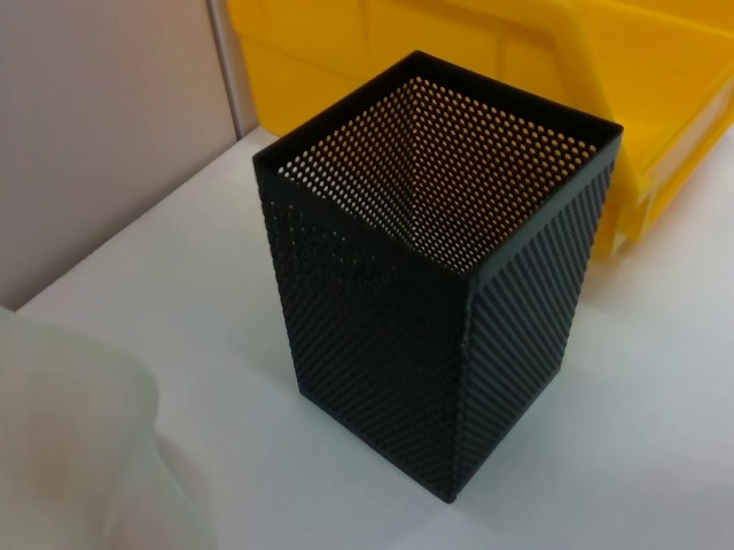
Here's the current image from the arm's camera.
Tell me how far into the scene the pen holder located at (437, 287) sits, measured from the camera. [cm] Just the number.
15.9
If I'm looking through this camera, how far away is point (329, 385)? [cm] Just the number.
23.8
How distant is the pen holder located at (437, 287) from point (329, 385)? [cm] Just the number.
9.1
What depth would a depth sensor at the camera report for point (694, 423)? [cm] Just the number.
24.5
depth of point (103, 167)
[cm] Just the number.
31.8
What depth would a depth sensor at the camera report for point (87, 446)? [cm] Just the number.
21.5
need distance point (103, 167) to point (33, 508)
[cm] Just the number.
15.2
